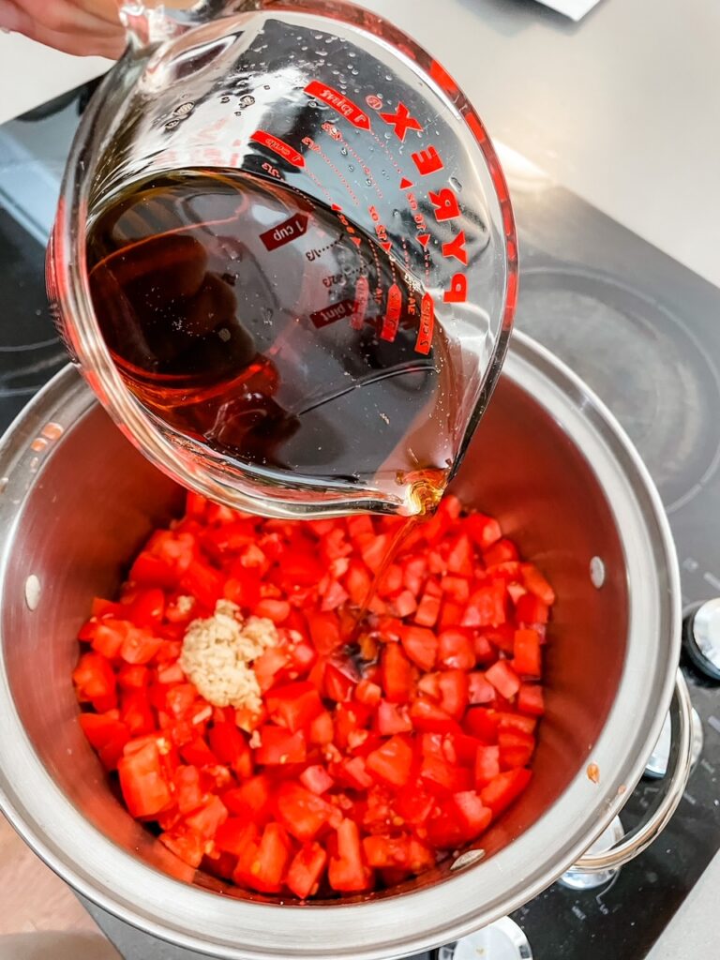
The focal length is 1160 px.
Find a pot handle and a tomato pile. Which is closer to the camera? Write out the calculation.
Pot handle: at (668, 799), depth ≈ 40.9 cm
Tomato pile: at (326, 690), depth ≈ 48.5 cm
Depths: 40.9 < 48.5
Closer: pot handle
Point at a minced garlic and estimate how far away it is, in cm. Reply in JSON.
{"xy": [227, 655], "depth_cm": 47.5}
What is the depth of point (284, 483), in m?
0.399
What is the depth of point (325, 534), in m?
0.510
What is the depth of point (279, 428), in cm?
39.8
